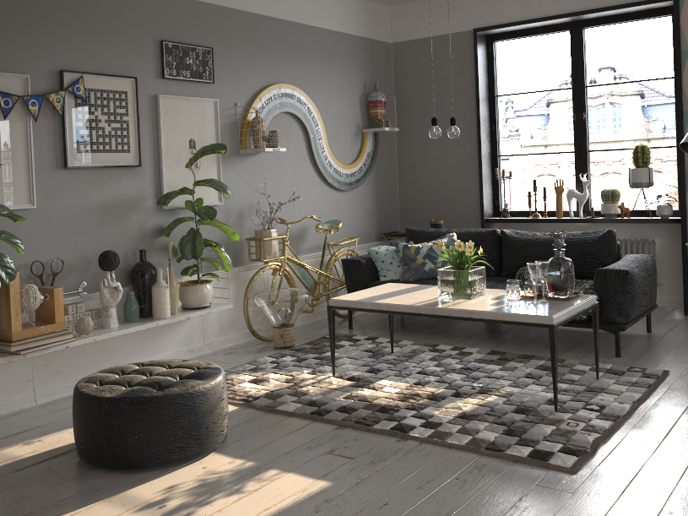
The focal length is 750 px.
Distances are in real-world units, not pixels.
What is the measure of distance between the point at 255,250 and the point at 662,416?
314 cm

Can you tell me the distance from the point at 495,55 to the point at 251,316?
3.50 m

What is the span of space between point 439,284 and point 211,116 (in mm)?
2218

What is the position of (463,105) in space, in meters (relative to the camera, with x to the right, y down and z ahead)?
(1.17, -1.49, 7.22)

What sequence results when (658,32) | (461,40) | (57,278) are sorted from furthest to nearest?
(658,32) > (461,40) > (57,278)

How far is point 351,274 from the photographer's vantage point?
6182mm

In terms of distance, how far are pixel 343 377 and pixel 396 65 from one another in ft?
13.1

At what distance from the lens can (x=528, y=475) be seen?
10.5 ft

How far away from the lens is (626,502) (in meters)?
2.93

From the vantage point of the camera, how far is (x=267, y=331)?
615cm

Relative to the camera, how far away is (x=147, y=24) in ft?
16.5

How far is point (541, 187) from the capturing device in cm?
3872

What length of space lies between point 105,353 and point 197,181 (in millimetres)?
1299

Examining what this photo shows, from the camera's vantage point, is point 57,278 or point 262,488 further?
point 57,278

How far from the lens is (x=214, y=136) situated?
5571mm

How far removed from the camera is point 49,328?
426cm

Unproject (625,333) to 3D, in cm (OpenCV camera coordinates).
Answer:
(211, 56, 570)

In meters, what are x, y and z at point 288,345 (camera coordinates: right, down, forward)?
(-0.42, 0.65, 5.65)

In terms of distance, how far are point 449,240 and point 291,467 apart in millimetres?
3144

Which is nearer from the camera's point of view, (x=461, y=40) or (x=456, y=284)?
(x=456, y=284)

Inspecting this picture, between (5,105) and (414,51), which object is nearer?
(5,105)

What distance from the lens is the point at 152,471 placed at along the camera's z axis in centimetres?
341

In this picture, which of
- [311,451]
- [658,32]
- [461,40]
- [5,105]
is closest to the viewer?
[311,451]
